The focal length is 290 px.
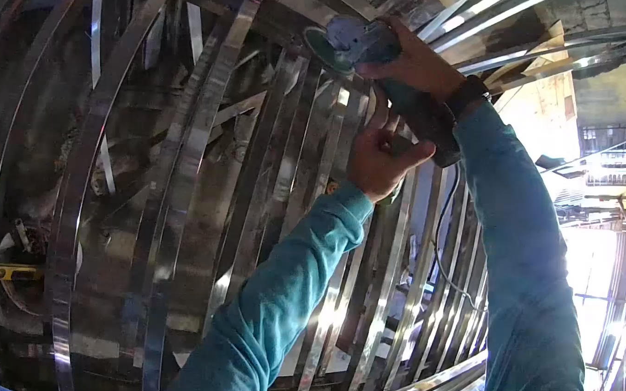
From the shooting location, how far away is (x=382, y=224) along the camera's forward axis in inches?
20.04

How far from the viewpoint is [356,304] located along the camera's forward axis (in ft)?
1.674

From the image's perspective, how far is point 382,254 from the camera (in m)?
0.507

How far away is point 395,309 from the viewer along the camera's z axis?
1.769 ft

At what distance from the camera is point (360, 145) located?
35.8 centimetres

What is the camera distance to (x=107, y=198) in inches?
35.50

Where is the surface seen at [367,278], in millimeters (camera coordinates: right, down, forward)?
(103, 153, 510)

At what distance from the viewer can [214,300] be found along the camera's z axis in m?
0.396

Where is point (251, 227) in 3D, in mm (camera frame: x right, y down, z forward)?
(-88, 46, 400)

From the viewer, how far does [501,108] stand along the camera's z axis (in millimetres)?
1679

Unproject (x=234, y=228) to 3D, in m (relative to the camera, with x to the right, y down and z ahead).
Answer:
(-0.119, 0.050, 0.418)

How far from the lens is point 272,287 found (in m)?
0.300
